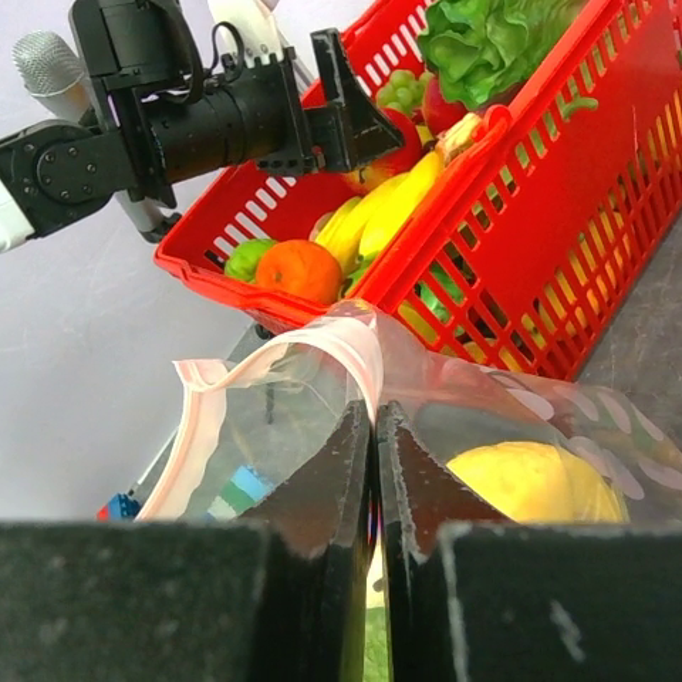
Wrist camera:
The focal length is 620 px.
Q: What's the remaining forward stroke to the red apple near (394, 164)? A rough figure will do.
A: 15 inches or so.
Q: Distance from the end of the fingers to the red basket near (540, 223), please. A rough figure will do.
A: 12 inches in a straight line.
